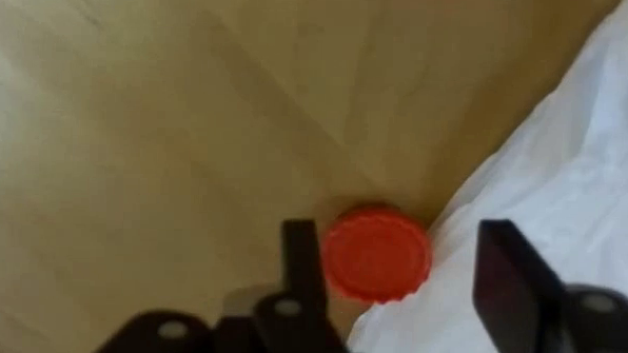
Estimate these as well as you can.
Input: Please tell me the depth of the counter @ [5, 55] as seen from the camera. Report lengths in inches.
Output: Roughly 7.5 inches from the viewpoint.
Input: Please tell me the depth of the red disc @ [377, 256] as seen from the camera. Report lengths in inches.
Output: About 8.9 inches from the camera.
Input: farther from camera: the surface at [448, 324] or the surface at [454, 129]?
Output: The surface at [448, 324] is the more distant one.
Input: depth of the surface at [256, 246]
Report lengths in inches.
Output: Maybe 9.1 inches.
